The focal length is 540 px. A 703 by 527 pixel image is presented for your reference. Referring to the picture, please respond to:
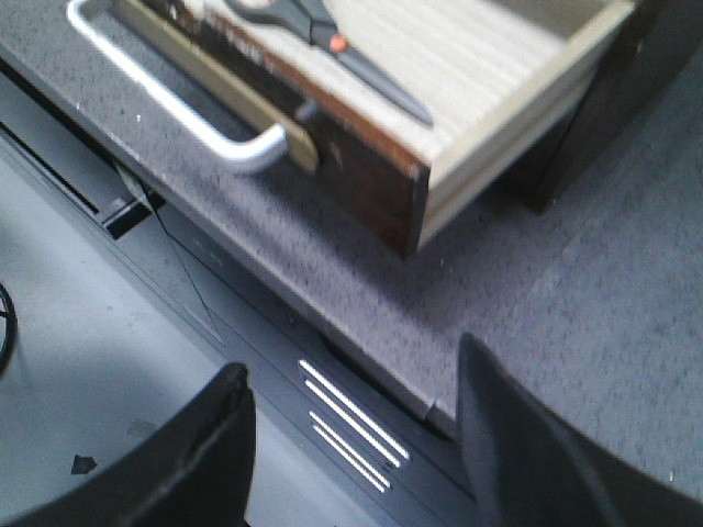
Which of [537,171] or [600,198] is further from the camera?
[600,198]

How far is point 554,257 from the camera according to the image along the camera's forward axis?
39.7 cm

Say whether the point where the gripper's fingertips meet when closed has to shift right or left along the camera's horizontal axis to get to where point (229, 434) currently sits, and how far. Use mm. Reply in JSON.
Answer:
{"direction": "left", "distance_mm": 24}

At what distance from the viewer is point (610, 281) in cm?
38.8

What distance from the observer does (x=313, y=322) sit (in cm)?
40.2

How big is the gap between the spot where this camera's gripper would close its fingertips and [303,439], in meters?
1.082

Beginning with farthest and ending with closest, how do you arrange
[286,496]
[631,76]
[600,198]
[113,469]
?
[286,496] → [600,198] → [631,76] → [113,469]

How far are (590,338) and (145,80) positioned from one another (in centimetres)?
31.6

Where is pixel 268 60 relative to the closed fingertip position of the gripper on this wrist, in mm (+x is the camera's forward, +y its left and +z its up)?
(116, 37, 113)

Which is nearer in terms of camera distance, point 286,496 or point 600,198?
point 600,198

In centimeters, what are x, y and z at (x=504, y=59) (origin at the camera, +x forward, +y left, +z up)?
(32.2, -9.2, 11.3)

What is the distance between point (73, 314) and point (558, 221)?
4.020 feet

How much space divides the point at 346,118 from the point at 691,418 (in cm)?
29.4

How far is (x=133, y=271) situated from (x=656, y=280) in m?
1.131

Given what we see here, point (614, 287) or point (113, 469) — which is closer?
point (113, 469)

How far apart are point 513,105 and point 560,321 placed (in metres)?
0.187

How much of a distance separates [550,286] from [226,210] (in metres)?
0.245

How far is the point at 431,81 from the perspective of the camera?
314mm

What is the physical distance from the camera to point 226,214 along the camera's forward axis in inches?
16.24

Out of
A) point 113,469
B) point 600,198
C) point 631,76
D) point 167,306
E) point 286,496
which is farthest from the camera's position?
point 167,306

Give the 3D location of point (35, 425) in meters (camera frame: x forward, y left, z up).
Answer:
(1.177, 0.674, -0.377)

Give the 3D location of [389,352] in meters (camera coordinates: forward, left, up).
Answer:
(0.359, -0.027, -0.068)

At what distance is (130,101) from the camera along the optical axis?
1.541ft

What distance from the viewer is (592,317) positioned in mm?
373

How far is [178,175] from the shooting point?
43.1 centimetres

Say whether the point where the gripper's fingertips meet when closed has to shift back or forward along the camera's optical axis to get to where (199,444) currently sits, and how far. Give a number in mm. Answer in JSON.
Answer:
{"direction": "back", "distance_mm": 35}

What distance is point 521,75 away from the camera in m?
0.316
